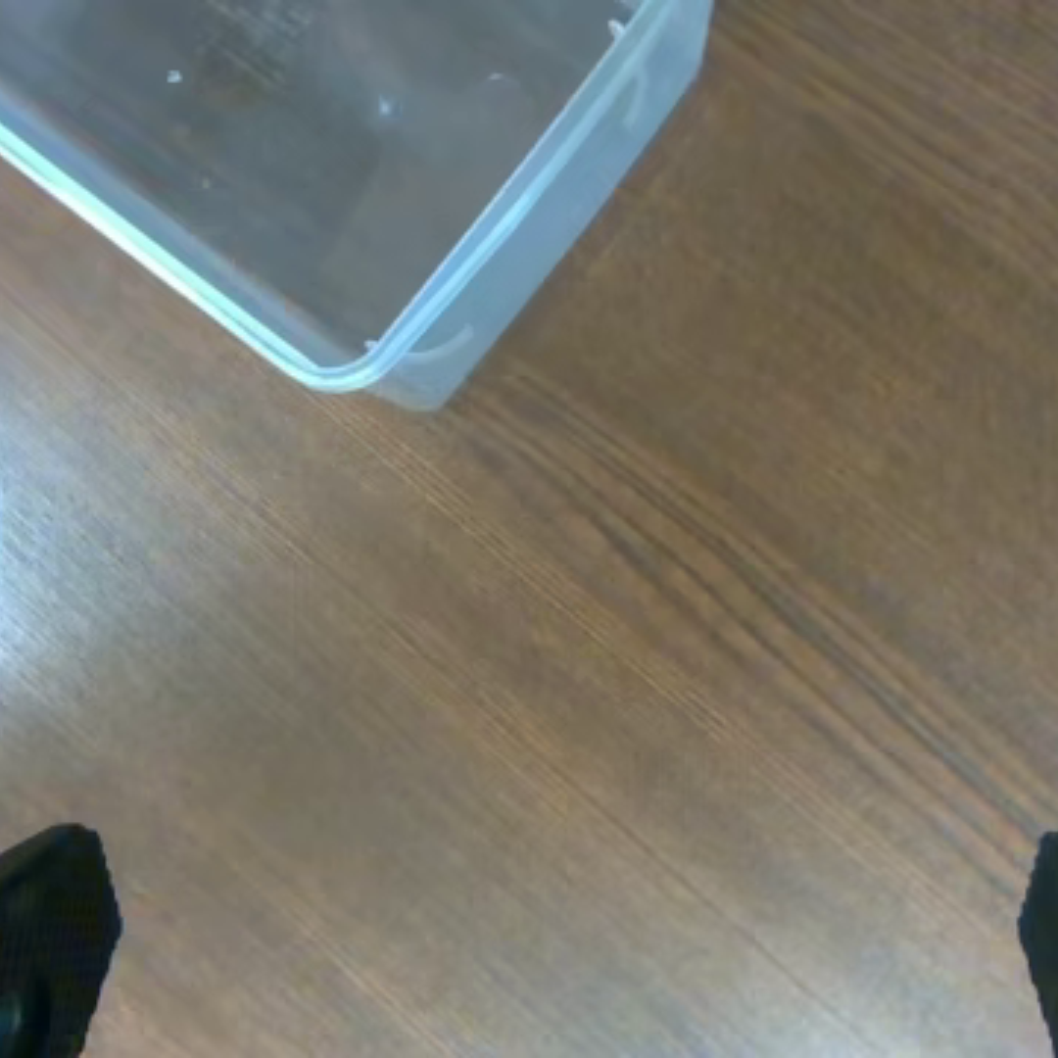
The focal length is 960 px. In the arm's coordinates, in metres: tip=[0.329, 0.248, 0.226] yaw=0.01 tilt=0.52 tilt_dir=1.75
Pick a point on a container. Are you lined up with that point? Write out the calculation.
Container: at (348, 160)
Where the gripper would land: (627, 685)
Gap right in the picture: about -0.104 m
Gap up in the picture: about 0.191 m
Picture right, in the arm's axes = (cos(yaw), sin(yaw)) = (cos(0.01), sin(0.01)) = (1.000, 0.010)
Picture up, in the arm's axes = (-sin(yaw), cos(yaw)) = (-0.010, 1.000)
Move = gap right * picture right + gap up * picture up = -0.104 * (1.000, 0.010) + 0.191 * (-0.010, 1.000) = (-0.106, 0.190) m
Target = tip + move = (0.329, 0.248) + (-0.106, 0.190) = (0.223, 0.438) m
Length of the move = sqrt((-0.106)^2 + 0.190^2) = 0.218 m
Lined up (within 0.02 m)? 0.218 >= 0.02, so no
